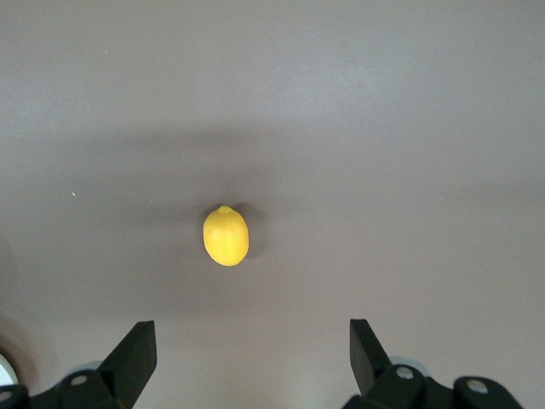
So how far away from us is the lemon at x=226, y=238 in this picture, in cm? Maybe 45.7 centimeters.
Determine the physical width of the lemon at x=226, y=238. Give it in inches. About 2.5 inches across.
